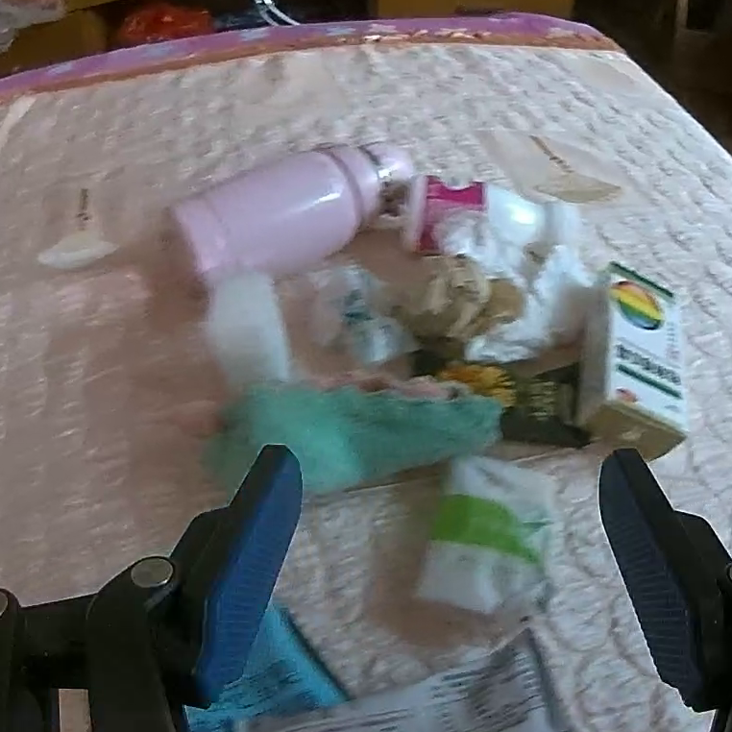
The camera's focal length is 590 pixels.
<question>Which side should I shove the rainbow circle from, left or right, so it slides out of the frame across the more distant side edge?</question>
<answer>right</answer>
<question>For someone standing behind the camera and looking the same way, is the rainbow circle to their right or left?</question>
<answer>right</answer>
